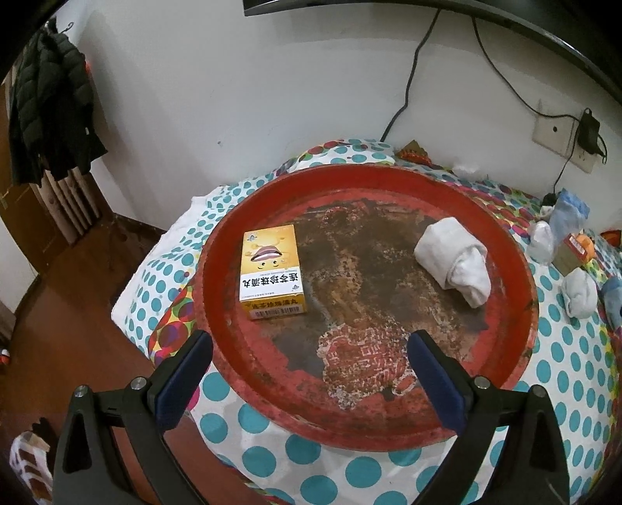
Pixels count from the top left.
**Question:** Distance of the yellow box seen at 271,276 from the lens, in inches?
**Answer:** About 7.6 inches.

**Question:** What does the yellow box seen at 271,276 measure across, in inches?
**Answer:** Just about 2.0 inches.

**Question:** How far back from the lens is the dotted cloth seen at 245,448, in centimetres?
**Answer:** Its depth is about 12.7 centimetres.

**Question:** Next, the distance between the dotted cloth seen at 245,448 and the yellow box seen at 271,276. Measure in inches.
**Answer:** Close to 5.4 inches.

